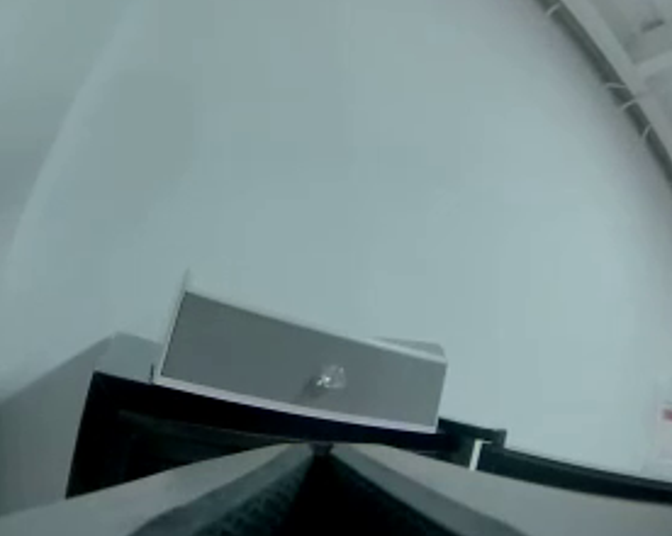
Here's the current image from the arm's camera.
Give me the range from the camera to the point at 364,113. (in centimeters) 74.8 centimeters
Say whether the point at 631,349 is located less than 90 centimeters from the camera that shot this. no
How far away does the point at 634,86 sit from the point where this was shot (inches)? 65.6 inches
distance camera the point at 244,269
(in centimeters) 60.7 centimeters
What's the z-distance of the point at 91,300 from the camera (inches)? 18.7 inches
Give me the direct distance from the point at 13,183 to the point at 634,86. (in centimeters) 267.2 centimeters
